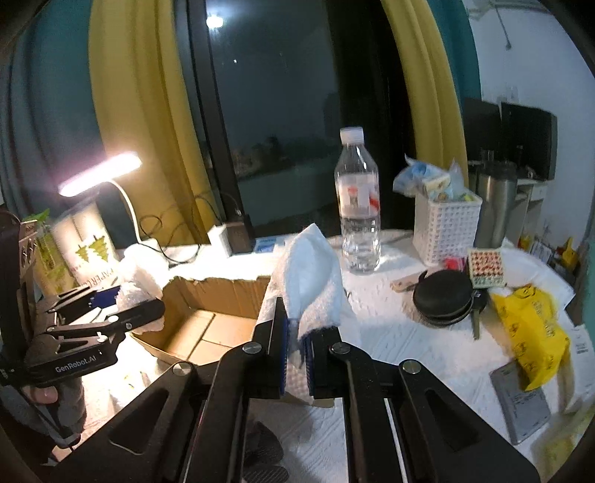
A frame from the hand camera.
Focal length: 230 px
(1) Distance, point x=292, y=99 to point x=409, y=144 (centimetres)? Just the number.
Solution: 50.0
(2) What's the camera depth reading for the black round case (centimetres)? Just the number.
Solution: 23.1
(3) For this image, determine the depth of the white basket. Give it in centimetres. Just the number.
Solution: 30.3
